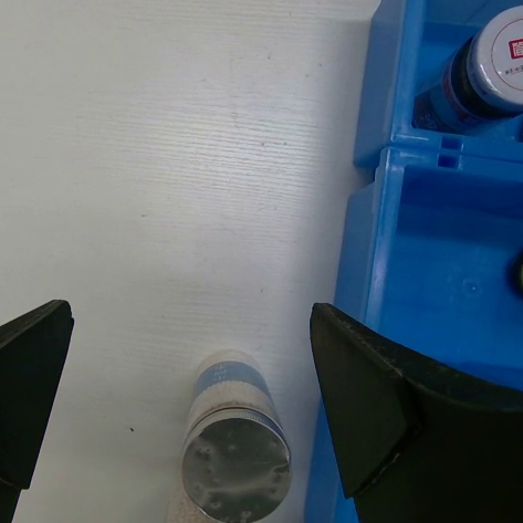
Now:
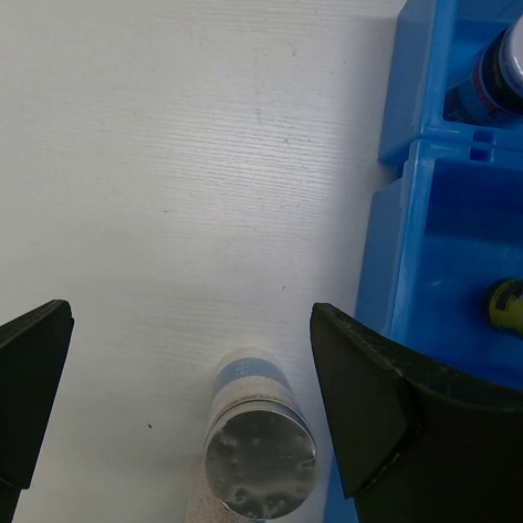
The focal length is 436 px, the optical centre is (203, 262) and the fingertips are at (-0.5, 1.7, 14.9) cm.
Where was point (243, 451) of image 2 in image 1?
[219, 458]
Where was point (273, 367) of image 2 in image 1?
[252, 370]
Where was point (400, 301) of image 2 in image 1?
[373, 304]
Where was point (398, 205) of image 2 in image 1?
[370, 210]
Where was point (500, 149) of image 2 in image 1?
[467, 156]
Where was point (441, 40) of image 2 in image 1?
[410, 46]
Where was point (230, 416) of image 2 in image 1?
[207, 423]
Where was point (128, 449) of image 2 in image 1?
[111, 452]
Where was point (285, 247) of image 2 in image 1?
[263, 249]
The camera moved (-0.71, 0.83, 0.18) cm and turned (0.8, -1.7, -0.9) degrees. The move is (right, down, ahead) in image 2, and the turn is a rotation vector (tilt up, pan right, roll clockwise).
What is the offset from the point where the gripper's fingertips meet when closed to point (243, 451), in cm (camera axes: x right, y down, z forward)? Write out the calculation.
Same point in image 1: (219, 458)
Lens distortion: small
With the camera's turn undone = (219, 458) rotated by (-0.8, 1.7, 0.9) degrees = (229, 466)
Shift in y = 466 - 451 = 15 px
Pixels from centre = 466 - 262 = 204 px
Depth = (focal length × move down - pixels from centre × move ahead) / shift = (436 × 0.83 - 204 × 0.18) / 15 = (361.88 - 36.72) / 15 = 325.16 / 15 = 21.7 cm
Right of the camera = (x - centre x) × depth / focal length = (243 - 203) × 21.7 / 436 = 2.0 cm
Down from the camera = (y - centre y) × depth / focal length = (451 - 262) × 21.7 / 436 = 9.4 cm
From the fingertips = (right, down, depth) - fingertips = (2.0, 9.4, 21.7) - (-0.5, 1.7, 14.9) = (2.5, 7.7, 6.8) cm
Would the fingertips close on that exact spot? no
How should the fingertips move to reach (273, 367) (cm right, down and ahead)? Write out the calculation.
Same point in image 1: (252, 370)
Lens distortion: small
With the camera's turn undone = (252, 370) rotated by (-0.8, 1.7, 0.9) degrees = (264, 378)
Shift in y = 378 - 367 = 11 px
Pixels from centre = 378 - 262 = 116 px
Depth = (focal length × move down - pixels from centre × move ahead) / shift = (436 × 0.83 - 116 × 0.18) / 11 = (361.88 - 20.88) / 11 = 341 / 11 = 31.0 cm
Right of the camera = (x - centre x) × depth / focal length = (273 - 203) × 31.0 / 436 = 5.0 cm
Down from the camera = (y - centre y) × depth / focal length = (367 - 262) × 31.0 / 436 = 7.5 cm
From the fingertips = (right, down, depth) - fingertips = (5.0, 7.5, 31.0) - (-0.5, 1.7, 14.9) = (5.5, 5.8, 16.1) cm
Would the fingertips close on that exact spot? no
